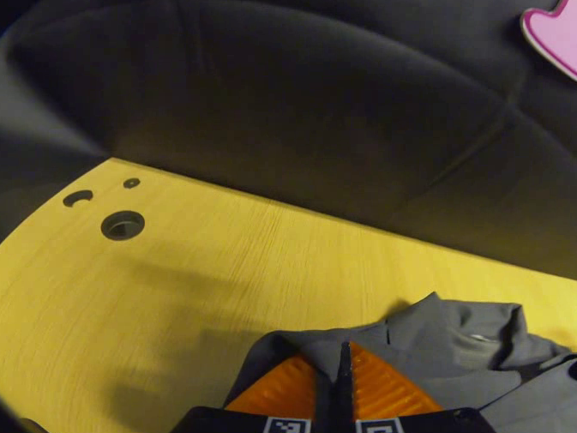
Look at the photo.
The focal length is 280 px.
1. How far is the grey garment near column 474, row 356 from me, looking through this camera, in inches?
8in from the camera.
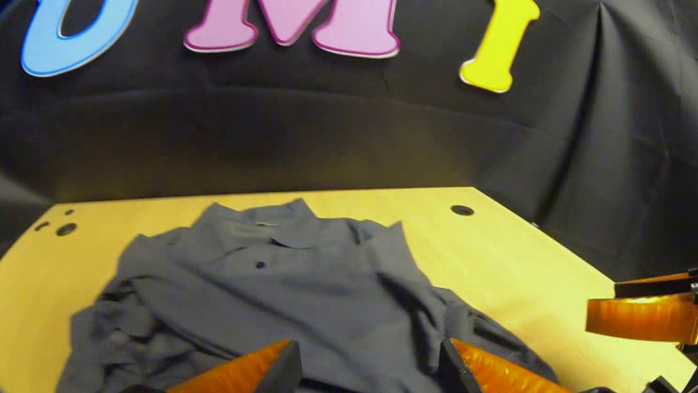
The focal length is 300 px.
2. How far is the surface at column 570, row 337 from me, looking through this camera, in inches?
11in from the camera.
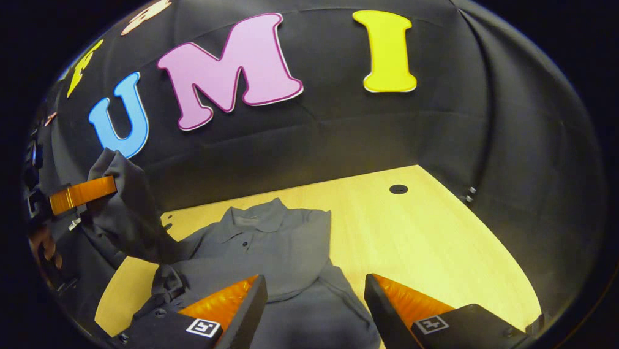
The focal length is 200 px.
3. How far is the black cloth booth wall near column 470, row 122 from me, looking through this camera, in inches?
19in from the camera.
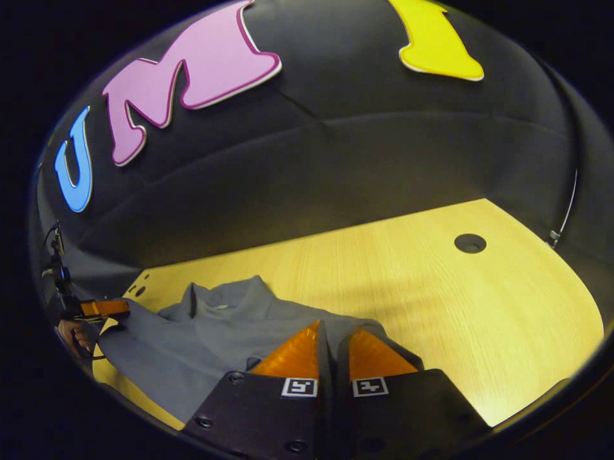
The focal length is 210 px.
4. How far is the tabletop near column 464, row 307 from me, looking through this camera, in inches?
7in from the camera.
